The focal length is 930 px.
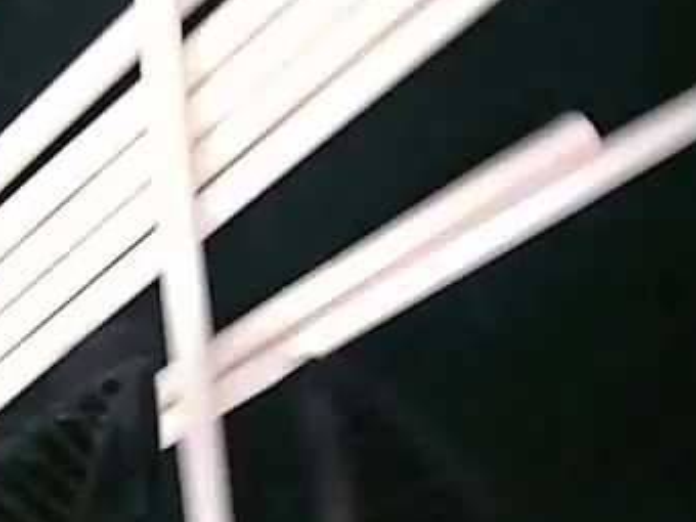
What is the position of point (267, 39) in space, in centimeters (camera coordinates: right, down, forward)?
(-1.1, -3.1, 13.0)

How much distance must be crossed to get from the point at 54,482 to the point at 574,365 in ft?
0.282

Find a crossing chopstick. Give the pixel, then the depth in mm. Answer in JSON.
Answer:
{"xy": [175, 201], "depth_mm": 134}

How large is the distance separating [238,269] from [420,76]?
1.53 inches

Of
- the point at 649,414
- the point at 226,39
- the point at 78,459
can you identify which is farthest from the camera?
the point at 649,414

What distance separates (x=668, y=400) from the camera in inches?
6.24

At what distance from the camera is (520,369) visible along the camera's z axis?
153mm

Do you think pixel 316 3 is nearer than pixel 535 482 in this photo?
Yes

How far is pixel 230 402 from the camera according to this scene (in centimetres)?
14.7

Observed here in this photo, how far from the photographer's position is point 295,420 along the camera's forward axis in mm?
151

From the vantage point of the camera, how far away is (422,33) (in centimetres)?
13.2

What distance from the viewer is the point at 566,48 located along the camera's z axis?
13.6cm

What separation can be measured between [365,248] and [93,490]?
57mm

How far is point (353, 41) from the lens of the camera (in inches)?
5.18

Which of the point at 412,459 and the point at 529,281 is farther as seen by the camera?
the point at 529,281

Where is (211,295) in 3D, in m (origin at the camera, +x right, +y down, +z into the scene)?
(-0.021, 0.005, 0.142)

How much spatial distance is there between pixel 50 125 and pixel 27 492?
0.054m

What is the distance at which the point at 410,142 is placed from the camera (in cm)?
13.8
